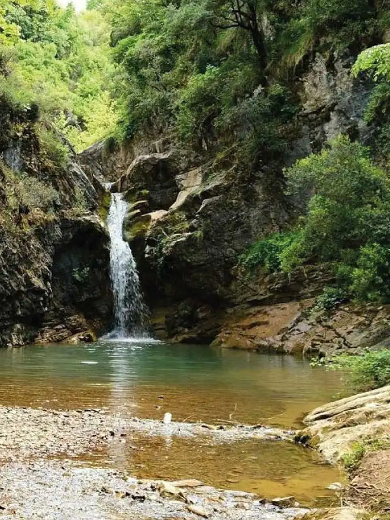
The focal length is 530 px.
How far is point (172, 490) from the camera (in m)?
4.781
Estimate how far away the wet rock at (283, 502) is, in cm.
464.1
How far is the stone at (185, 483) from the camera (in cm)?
505.5
